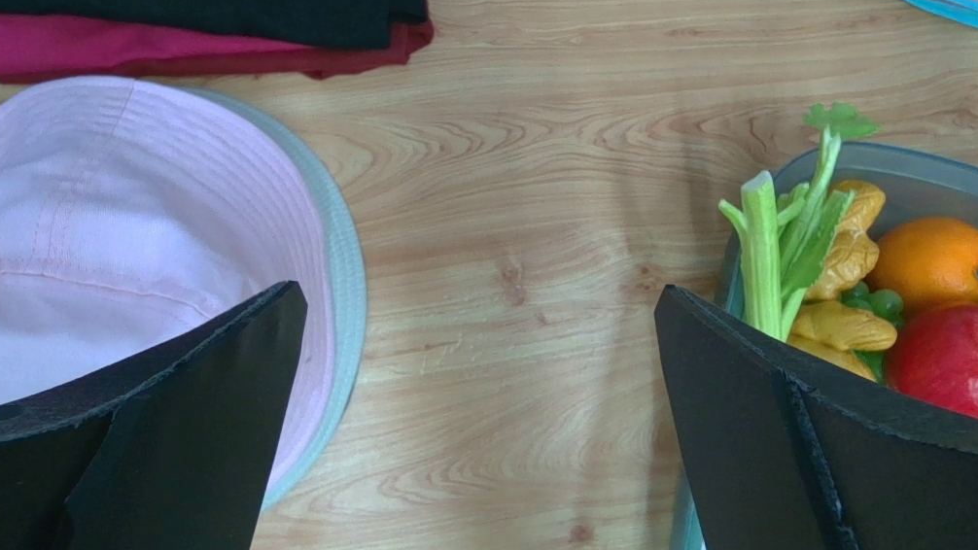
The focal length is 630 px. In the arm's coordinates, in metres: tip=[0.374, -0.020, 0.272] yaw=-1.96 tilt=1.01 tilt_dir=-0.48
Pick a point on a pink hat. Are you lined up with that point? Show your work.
Pink hat: pixel (122, 212)
Where the gripper would land if lowered straight down: (427, 301)
Gap right in the picture ≈ -0.129 m
Gap up in the picture ≈ 0.035 m
Picture right, in the arm's axes = (cos(yaw), sin(yaw)) = (cos(-1.96), sin(-1.96)) = (-0.379, -0.925)
Picture up, in the arm's axes = (-sin(yaw), cos(yaw)) = (0.925, -0.379)
Move = gap right × picture right + gap up × picture up = -0.129 × (-0.379, -0.925) + 0.035 × (0.925, -0.379) = (0.081, 0.106) m
New position = tip + move = (0.374, -0.020) + (0.081, 0.106) = (0.455, 0.086) m
Length of the move = √(0.081² + 0.106²) = 0.133 m
Lined up (within 0.02 m)? 0.133 ≥ 0.02, so no
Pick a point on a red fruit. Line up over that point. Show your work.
Red fruit: pixel (964, 358)
Where the gripper would land if lowered straight down: (427, 301)
Gap right in the picture ≈ 0.282 m
Gap up in the picture ≈ -0.028 m
Picture right, in the arm's axes = (cos(yaw), sin(yaw)) = (cos(-1.96), sin(-1.96)) = (-0.379, -0.925)
Picture up, in the arm's axes = (-sin(yaw), cos(yaw)) = (0.925, -0.379)
Move = gap right × picture right + gap up × picture up = 0.282 × (-0.379, -0.925) + (-0.028) × (0.925, -0.379) = (-0.133, -0.250) m
New position = tip + move = (0.374, -0.020) + (-0.133, -0.250) = (0.241, -0.270) m
Length of the move = √((-0.133)² + (-0.250)²) = 0.283 m
Lined up to begin with (within 0.02 m)? 0.283 ≥ 0.02, so no
